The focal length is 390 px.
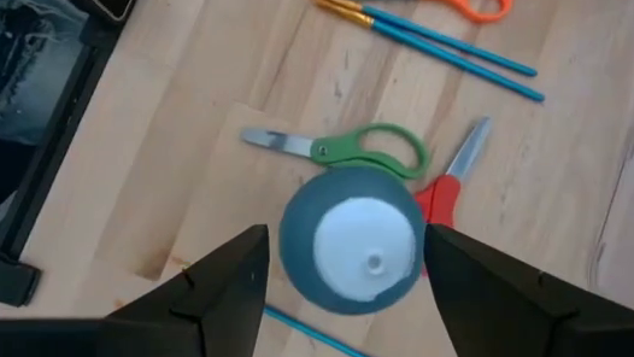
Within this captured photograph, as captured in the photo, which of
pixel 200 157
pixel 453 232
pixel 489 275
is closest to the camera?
pixel 489 275

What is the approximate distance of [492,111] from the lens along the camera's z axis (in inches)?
10.66

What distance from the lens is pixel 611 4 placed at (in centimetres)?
27.9

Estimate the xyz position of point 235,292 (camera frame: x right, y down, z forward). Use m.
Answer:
(-0.016, 0.022, 0.074)

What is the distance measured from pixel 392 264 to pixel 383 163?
15.9cm

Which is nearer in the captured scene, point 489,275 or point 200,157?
point 489,275

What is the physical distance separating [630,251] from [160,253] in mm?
316

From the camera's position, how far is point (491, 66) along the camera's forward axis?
10.74 inches

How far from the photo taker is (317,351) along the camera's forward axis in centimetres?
25.4

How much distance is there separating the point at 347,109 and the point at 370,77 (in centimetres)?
2.7

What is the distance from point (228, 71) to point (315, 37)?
64mm

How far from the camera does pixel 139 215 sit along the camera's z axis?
0.25 metres

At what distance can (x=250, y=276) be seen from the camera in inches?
3.33

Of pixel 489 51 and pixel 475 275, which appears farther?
pixel 489 51

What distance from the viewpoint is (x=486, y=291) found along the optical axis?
0.08 metres

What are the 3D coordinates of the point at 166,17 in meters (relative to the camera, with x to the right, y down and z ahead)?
(-0.104, -0.111, 0.264)

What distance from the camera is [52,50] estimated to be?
46.3 centimetres

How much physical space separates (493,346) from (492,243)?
0.682 feet

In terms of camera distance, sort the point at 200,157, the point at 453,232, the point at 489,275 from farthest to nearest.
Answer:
the point at 200,157
the point at 453,232
the point at 489,275

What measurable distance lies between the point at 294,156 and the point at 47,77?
38.7 centimetres

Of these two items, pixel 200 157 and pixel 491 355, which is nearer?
pixel 491 355

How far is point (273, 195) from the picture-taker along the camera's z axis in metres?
0.26

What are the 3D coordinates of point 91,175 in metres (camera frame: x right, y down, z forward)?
(-0.151, -0.002, 0.255)
